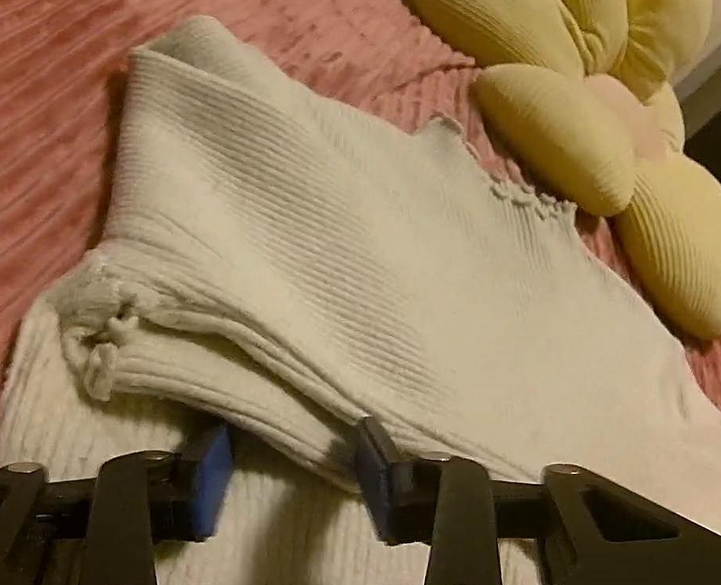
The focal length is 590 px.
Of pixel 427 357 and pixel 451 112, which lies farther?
pixel 451 112

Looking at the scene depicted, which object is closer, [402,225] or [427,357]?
[427,357]

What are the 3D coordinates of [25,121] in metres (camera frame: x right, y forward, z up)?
(-0.119, 0.182, 0.062)

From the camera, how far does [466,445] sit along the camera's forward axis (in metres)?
0.17

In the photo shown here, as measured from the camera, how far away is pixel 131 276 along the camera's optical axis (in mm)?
150

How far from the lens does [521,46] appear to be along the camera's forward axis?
0.49 m

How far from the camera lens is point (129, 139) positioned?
19.9cm

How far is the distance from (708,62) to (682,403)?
2011mm

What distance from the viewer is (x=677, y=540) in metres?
0.07

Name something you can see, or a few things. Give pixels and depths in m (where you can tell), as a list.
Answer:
- white ribbed knit garment (328, 241): 0.206 m
- yellow flower-shaped cushion (603, 101)

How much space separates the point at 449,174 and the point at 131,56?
179 millimetres

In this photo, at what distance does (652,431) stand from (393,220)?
0.19 meters

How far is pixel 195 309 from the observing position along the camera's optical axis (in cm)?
15.0

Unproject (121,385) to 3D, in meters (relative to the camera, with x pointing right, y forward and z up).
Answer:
(-0.057, 0.133, -0.023)

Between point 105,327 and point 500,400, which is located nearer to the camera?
point 105,327

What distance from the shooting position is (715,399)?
0.41m

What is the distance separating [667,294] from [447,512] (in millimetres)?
410

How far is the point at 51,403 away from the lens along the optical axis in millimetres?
128
